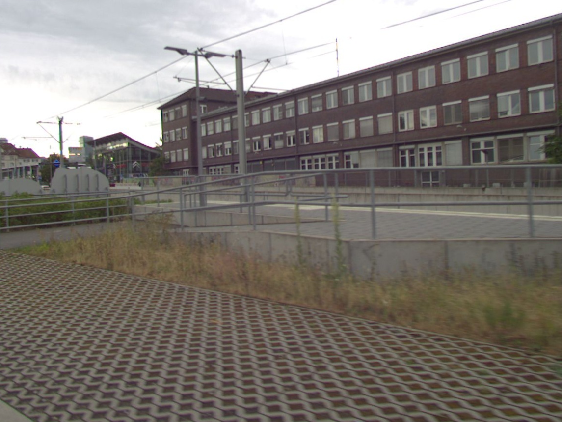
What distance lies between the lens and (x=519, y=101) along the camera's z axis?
159 ft

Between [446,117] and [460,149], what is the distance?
338 cm

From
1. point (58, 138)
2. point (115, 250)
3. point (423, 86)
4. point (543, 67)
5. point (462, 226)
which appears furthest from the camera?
point (423, 86)

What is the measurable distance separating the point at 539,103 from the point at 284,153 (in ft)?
101

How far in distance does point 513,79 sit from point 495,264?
4059cm

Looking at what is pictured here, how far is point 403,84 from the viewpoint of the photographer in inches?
2356

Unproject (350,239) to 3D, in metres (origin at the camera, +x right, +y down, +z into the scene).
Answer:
(0.89, 0.35, 6.37)

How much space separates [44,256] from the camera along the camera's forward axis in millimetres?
9356

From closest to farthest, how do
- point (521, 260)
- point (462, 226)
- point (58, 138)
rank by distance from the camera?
point (521, 260) → point (462, 226) → point (58, 138)

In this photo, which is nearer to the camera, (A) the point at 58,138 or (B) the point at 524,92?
(B) the point at 524,92

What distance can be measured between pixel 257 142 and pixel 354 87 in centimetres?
1979

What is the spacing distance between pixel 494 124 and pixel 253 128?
36.8 meters

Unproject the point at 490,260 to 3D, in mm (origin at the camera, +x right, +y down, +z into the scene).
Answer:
(2547, 573, 6121)

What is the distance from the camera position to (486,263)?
6.14 m

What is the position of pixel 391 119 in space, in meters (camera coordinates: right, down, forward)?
(11.68, -9.39, 51.61)

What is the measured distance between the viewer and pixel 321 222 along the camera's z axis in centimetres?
947

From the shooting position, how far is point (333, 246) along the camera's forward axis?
6.47m

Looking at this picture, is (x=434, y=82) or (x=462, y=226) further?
(x=434, y=82)

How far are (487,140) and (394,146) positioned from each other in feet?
32.7

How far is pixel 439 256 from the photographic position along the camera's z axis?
6.16 m

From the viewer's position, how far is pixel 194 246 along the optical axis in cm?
907

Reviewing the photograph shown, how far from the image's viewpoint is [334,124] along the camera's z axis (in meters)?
58.2
